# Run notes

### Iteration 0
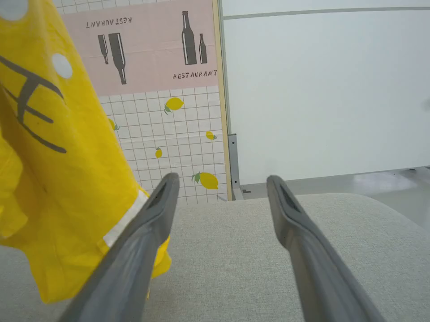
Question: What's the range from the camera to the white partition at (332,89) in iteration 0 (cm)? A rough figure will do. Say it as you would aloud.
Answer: One hundred three centimetres


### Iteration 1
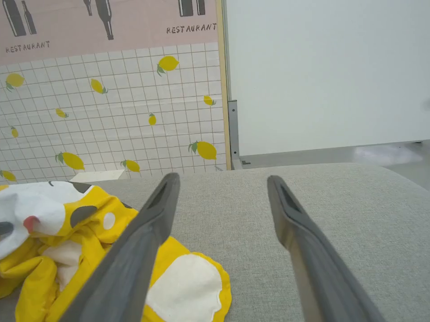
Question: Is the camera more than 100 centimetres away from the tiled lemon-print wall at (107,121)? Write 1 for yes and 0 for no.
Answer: 0

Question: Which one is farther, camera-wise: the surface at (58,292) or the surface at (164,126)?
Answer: The surface at (164,126)

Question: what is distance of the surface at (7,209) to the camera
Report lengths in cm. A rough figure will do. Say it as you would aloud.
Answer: Nineteen centimetres

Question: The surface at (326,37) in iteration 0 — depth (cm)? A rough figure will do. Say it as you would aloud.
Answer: Ninety-six centimetres

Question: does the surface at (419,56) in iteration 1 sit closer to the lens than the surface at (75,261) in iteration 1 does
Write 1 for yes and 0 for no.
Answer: 0


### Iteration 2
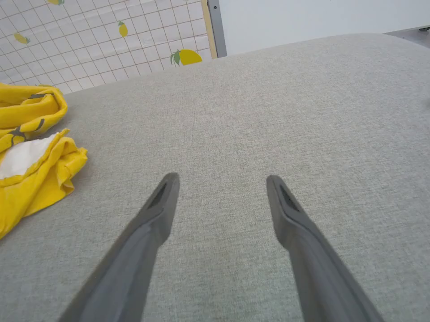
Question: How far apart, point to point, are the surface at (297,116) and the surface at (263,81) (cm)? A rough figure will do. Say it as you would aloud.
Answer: Nine centimetres


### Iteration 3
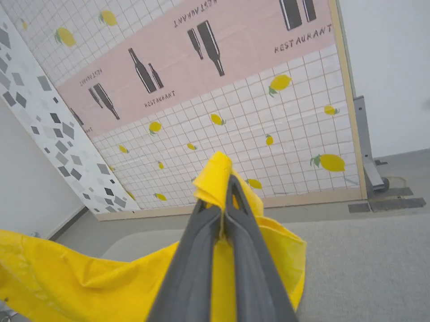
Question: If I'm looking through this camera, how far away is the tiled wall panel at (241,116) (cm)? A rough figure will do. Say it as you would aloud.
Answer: Eighty-five centimetres

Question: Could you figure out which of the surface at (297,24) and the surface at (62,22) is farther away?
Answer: The surface at (62,22)

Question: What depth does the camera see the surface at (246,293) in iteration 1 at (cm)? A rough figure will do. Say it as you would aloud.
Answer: Twenty-one centimetres

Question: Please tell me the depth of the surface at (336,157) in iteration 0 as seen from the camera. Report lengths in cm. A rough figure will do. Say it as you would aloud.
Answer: One hundred fourteen centimetres

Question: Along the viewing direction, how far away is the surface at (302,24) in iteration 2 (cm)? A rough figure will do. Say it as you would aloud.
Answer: Ninety-five centimetres

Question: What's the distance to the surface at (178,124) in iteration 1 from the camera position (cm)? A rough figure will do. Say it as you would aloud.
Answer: Eighty-seven centimetres

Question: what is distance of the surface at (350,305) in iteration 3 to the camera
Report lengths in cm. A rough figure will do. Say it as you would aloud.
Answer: Twenty-eight centimetres

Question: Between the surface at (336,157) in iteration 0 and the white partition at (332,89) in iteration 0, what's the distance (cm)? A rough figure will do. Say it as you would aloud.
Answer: Thirty-five centimetres

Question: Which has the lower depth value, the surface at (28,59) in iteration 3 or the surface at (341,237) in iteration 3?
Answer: The surface at (341,237) in iteration 3

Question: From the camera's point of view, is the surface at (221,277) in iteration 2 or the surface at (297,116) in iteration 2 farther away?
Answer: The surface at (297,116) in iteration 2

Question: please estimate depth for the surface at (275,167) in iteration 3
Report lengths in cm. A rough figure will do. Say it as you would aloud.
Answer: Ninety-two centimetres

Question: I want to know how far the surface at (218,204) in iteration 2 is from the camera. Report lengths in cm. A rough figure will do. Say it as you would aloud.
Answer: Sixteen centimetres

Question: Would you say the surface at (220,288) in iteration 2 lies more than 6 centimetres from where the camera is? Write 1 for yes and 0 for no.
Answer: 1

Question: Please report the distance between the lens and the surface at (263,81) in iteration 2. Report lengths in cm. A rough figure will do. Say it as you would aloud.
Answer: Twenty-seven centimetres

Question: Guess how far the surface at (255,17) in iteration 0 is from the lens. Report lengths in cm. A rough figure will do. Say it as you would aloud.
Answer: Ninety-three centimetres

